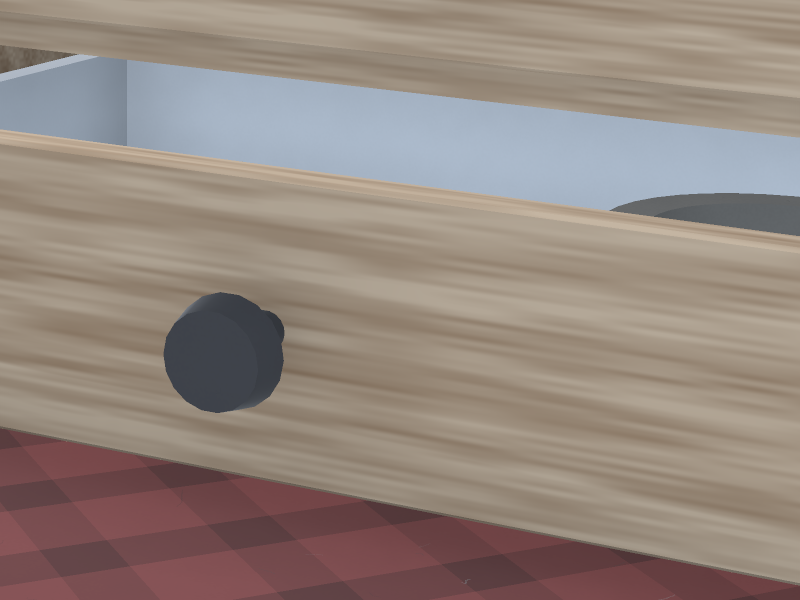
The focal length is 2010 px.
Q1. Let me check the distance from pixel 690,109 to pixel 764,278.
A: 295 millimetres B: 189 millimetres C: 77 millimetres D: 121 millimetres
A1. D

Q2. Where along the depth axis is pixel 595,243, counting from the camera?
A: 245 millimetres B: 438 millimetres C: 76 millimetres D: 137 millimetres
A2. B

Q3. How long would a straight line from pixel 595,243 to pixel 703,124 be?
A: 111 millimetres B: 61 millimetres
A3. A

